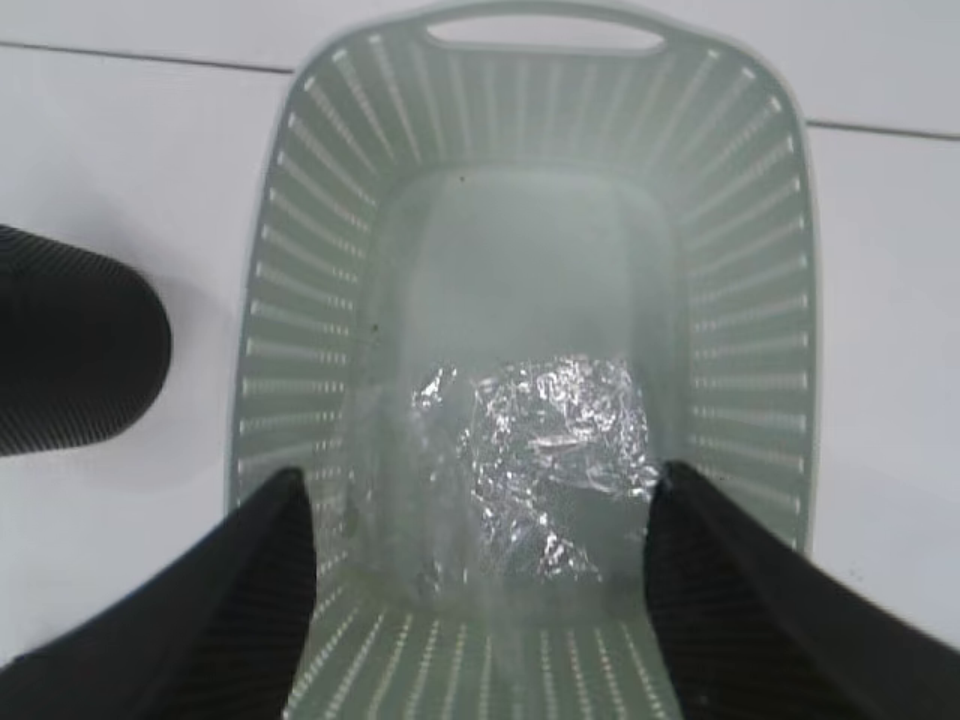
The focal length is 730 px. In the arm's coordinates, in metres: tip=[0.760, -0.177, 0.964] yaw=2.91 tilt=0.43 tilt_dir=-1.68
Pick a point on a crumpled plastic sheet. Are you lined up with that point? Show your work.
Crumpled plastic sheet: at (533, 452)
Going straight down, the gripper lands at: (491, 397)
Offset right in the image ≈ 0.016 m
Offset up in the image ≈ -0.021 m
Image right, in the arm's axes = (cos(yaw), sin(yaw)) = (cos(2.91), sin(2.91)) = (-0.973, 0.230)
Image up, in the arm's axes = (-sin(yaw), cos(yaw)) = (-0.230, -0.973)
Move = offset right * image right + offset up * image up = 0.016 * (-0.973, 0.230) + (-0.021) * (-0.230, -0.973) = (-0.011, 0.024) m
New position = tip + move = (0.760, -0.177) + (-0.011, 0.024) = (0.749, -0.153) m
Length of the move = sqrt((-0.011)^2 + 0.024^2) = 0.026 m
Lined up (within 0.02 m)? 0.026 >= 0.02, so no
